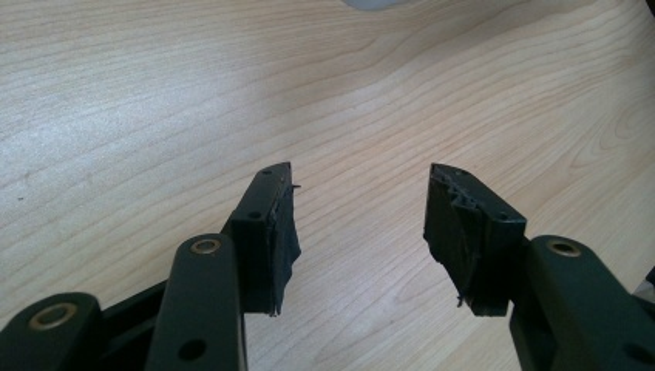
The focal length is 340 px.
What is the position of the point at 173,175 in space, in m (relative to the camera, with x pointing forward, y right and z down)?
(0.131, -0.060, -0.004)

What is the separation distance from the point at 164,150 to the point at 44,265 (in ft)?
0.179

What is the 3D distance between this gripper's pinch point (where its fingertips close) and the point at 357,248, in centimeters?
6.2

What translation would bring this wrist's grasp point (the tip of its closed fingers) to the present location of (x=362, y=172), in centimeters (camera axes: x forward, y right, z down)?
(5.9, 0.8, -0.9)

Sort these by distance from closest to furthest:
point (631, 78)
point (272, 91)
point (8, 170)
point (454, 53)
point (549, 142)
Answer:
point (8, 170), point (272, 91), point (454, 53), point (549, 142), point (631, 78)

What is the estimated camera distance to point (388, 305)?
17.1 centimetres

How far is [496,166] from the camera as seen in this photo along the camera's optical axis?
0.708 feet

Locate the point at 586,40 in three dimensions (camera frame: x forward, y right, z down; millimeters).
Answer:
(276, 214, -120)

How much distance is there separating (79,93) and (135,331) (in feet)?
0.322

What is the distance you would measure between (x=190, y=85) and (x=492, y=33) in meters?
0.197

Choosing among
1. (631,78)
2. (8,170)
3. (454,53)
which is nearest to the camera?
(8,170)

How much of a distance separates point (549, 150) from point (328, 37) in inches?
7.25

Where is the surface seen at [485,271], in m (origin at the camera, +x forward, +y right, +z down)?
(0.076, 0.036, 0.019)

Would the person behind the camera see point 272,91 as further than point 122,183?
Yes

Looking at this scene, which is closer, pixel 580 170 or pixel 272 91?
pixel 272 91

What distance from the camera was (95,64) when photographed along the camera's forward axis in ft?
0.400

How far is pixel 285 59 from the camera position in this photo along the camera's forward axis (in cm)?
15.6

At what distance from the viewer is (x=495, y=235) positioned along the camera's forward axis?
73 mm

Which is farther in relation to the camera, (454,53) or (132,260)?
(454,53)

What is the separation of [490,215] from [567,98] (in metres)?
0.249

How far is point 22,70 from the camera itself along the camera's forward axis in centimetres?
11.3

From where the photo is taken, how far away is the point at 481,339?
199 mm

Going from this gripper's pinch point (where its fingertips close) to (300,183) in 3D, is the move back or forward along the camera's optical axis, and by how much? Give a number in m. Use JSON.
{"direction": "forward", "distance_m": 0.043}

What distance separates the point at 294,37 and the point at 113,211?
107 millimetres

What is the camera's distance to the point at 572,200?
0.251m

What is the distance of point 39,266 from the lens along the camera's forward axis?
11.1 centimetres

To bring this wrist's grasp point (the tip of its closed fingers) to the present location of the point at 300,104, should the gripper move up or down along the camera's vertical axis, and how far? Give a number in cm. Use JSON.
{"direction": "up", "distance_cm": 4.0}
